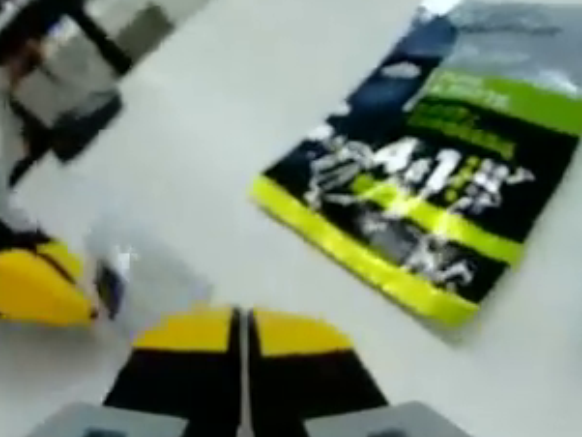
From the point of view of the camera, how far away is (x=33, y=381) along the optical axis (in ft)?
0.846

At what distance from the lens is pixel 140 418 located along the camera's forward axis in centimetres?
6.4

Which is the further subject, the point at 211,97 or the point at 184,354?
the point at 211,97

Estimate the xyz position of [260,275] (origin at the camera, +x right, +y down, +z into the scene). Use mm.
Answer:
(-17, 32, 229)

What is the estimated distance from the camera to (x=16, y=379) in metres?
0.267

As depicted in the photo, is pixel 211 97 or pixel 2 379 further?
pixel 211 97

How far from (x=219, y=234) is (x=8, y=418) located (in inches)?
9.15

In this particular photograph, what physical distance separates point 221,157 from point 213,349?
24.5 cm

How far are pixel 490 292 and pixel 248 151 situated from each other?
0.210m

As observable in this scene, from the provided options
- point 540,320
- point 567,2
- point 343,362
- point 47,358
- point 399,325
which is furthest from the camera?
point 47,358

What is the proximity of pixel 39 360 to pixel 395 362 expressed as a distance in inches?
10.56

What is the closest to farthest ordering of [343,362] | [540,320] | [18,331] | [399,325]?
[343,362], [540,320], [399,325], [18,331]

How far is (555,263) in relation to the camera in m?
0.147

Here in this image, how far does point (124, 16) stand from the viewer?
1.604 metres

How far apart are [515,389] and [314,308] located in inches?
4.07

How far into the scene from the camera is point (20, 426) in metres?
0.231

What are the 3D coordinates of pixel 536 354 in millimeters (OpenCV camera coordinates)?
(94, 57, 132)

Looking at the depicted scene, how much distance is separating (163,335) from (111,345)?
18.0 cm

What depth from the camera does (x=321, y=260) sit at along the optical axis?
0.703 ft

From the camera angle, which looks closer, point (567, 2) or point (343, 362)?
point (343, 362)

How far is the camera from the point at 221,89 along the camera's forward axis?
0.404 meters

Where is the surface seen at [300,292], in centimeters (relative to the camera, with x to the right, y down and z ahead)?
(0.5, 3.8, 20.8)

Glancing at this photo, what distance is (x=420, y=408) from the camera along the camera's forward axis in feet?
0.224
